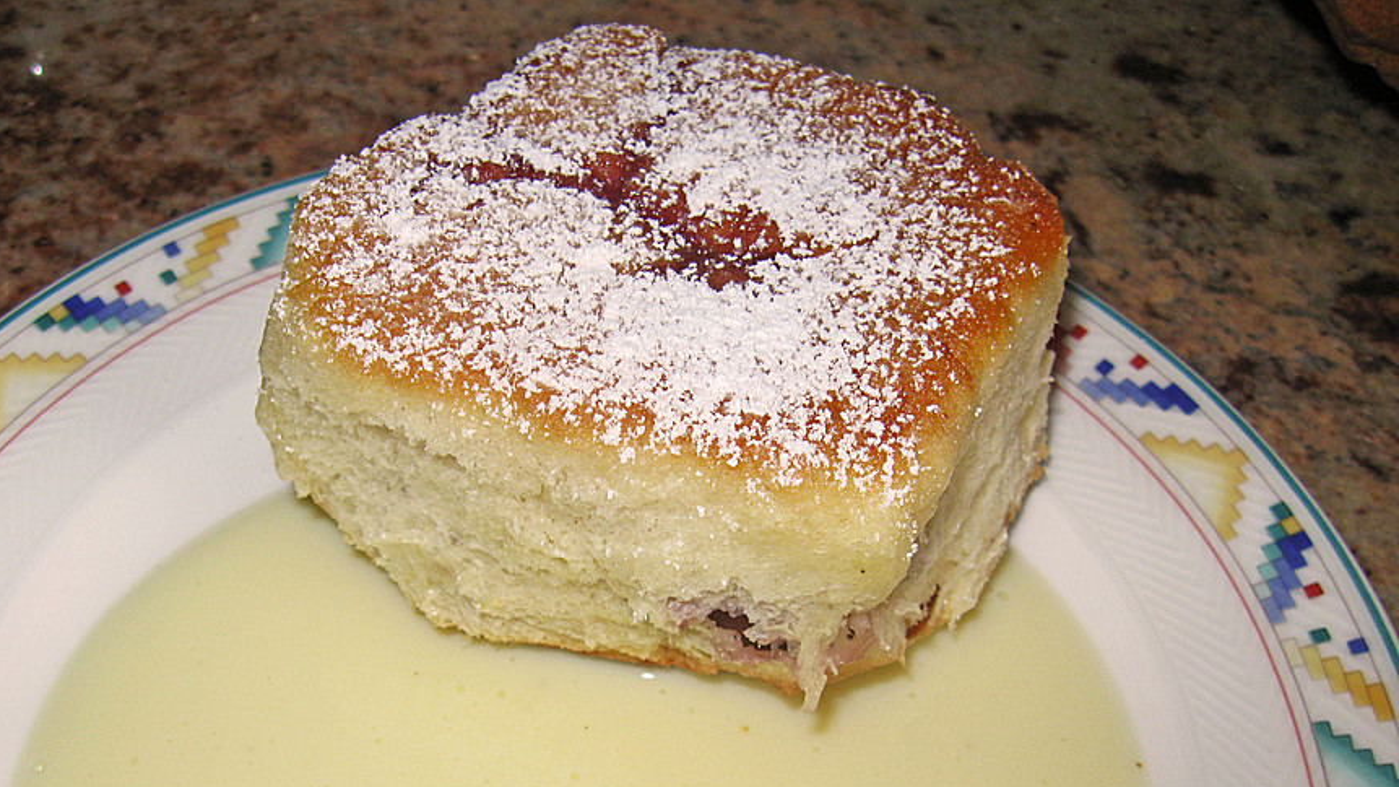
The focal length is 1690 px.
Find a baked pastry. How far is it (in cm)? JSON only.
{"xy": [675, 358], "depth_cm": 20.5}
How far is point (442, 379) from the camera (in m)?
0.206
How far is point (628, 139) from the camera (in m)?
0.235
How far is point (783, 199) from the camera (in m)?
0.223
